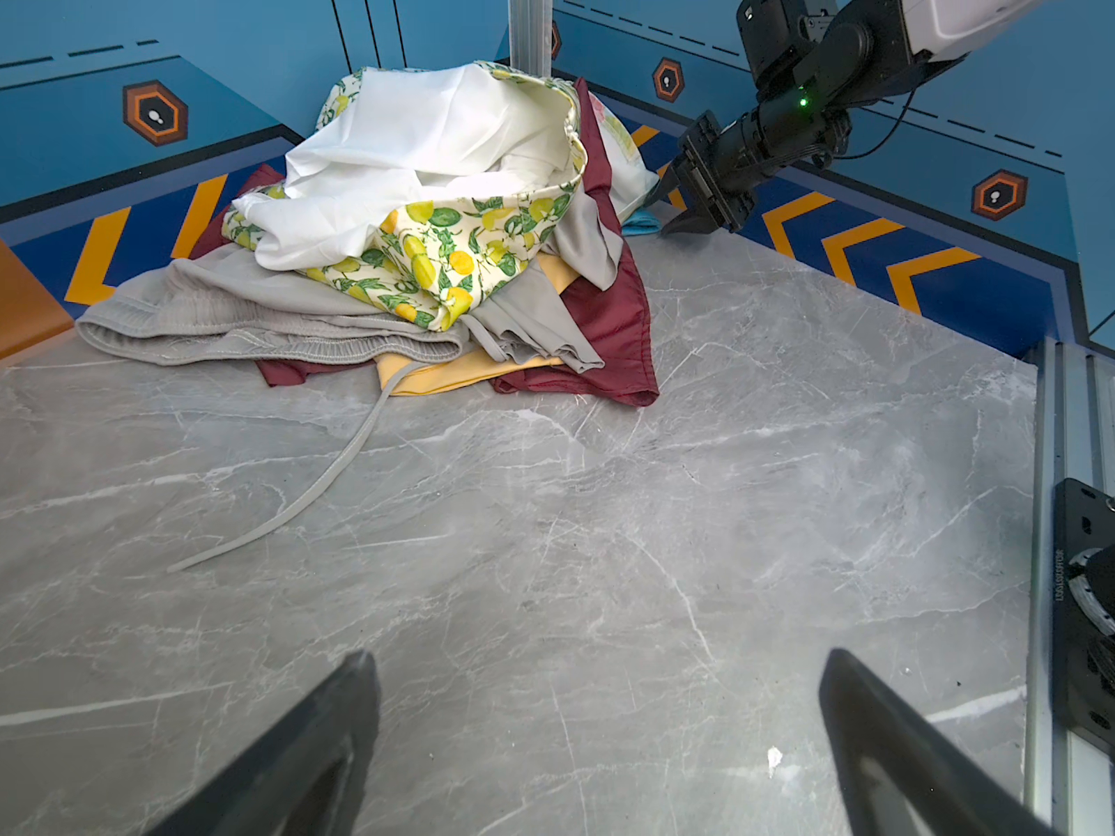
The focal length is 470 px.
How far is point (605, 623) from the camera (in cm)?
28.7
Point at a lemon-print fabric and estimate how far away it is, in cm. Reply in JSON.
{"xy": [444, 251], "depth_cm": 37.4}
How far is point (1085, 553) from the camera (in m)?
0.33
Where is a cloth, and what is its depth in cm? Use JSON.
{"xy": [435, 175], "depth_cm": 38.1}
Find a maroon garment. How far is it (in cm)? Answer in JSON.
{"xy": [612, 315], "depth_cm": 44.4}
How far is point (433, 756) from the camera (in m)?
0.24
